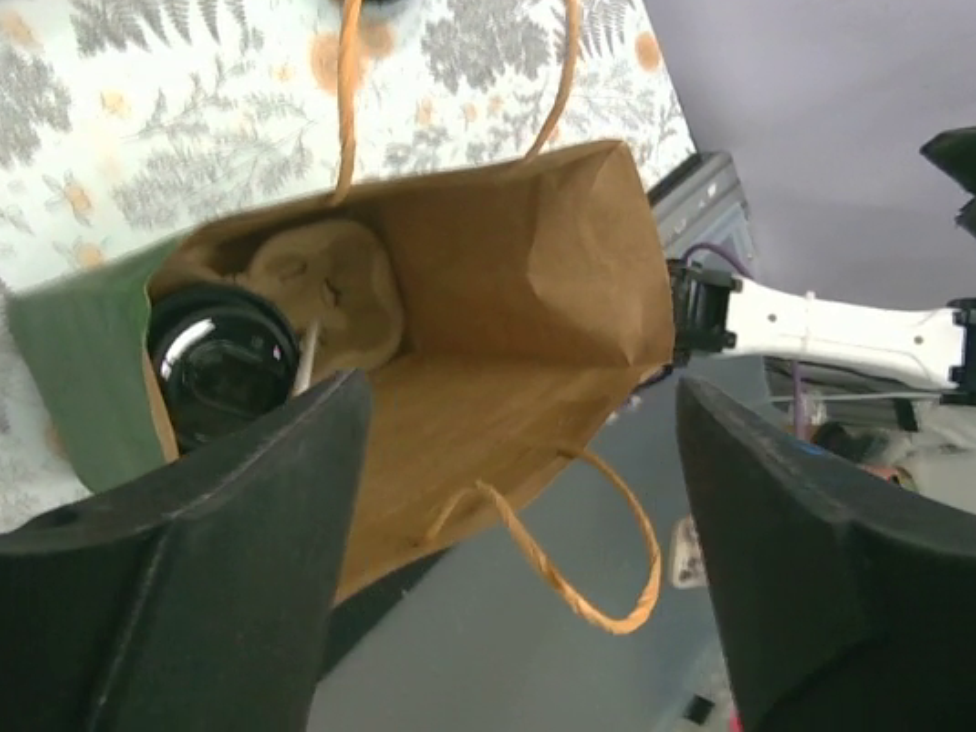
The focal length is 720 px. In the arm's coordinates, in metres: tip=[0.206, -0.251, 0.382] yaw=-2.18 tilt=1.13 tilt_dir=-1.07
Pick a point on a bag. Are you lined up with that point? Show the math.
Bag: at (526, 261)
Spot straight below the gripper: (166, 364)
Gap right in the picture ≈ 0.150 m
Gap up in the picture ≈ 0.054 m
Picture right, in the arm's axes = (cos(yaw), sin(yaw)) = (cos(-2.18), sin(-2.18)) = (-0.572, -0.820)
Picture up, in the arm's axes = (-sin(yaw), cos(yaw)) = (0.820, -0.572)
Move = gap right × picture right + gap up × picture up = 0.150 × (-0.572, -0.820) + 0.054 × (0.820, -0.572) = (-0.042, -0.154) m
Target = tip + move = (0.206, -0.251) + (-0.042, -0.154) = (0.164, -0.405) m
Length of the move = √((-0.042)² + (-0.154)²) = 0.160 m
Lined up (within 0.02 m)? 0.160 ≥ 0.02, so no
